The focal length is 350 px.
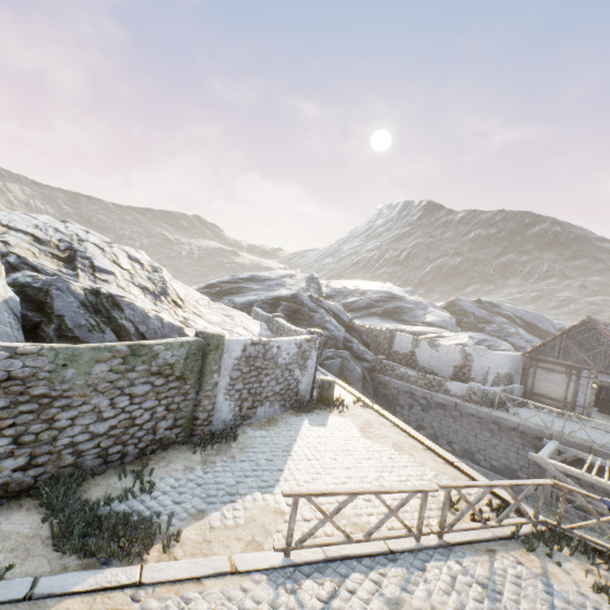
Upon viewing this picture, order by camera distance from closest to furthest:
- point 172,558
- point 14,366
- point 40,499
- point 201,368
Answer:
point 172,558
point 14,366
point 40,499
point 201,368

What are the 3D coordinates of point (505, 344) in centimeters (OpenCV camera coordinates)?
(1956, 387, 3432)

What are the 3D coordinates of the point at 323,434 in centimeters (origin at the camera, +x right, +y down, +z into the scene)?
(65, 454, 1226)

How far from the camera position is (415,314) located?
3593cm

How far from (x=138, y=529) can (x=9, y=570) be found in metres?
1.76

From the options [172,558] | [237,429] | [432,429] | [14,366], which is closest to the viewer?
[172,558]

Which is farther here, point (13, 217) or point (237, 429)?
point (13, 217)

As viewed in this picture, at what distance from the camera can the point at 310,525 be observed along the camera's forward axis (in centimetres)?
742

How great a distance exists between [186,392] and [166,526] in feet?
11.8

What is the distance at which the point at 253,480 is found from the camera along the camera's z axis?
28.6 ft

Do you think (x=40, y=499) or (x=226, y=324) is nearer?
(x=40, y=499)

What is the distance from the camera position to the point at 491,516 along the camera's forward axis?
8.90 m

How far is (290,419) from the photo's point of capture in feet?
43.3

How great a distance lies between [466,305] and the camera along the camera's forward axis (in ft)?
138

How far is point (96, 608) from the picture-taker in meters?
4.94

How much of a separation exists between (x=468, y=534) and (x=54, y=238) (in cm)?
1894

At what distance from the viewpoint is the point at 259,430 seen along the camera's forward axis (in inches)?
462

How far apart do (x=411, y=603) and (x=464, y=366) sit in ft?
56.7

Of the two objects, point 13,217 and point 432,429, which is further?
point 432,429

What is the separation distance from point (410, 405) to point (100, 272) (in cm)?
1866

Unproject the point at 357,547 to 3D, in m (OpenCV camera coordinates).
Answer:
(1.03, 4.76, 6.94)

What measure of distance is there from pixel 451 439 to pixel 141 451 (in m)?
17.2

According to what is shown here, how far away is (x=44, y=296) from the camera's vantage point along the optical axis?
10.2 meters
